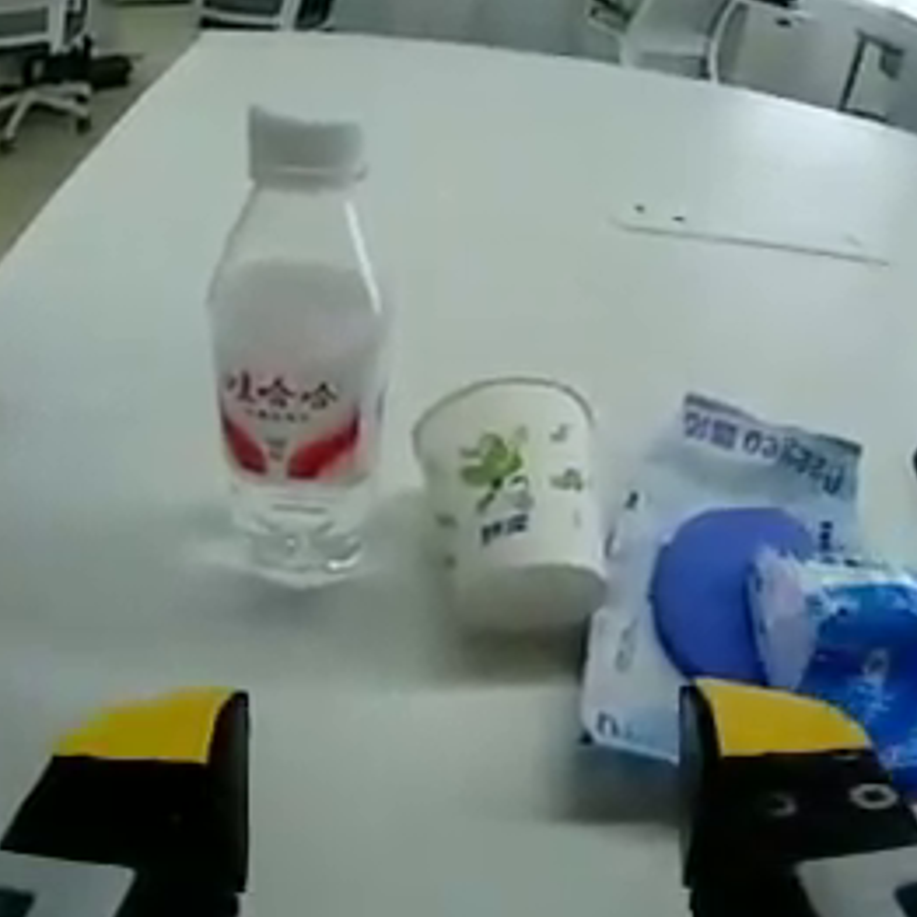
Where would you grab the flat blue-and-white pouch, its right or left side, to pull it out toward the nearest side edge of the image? Right
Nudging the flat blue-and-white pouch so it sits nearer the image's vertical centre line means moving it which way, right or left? Left
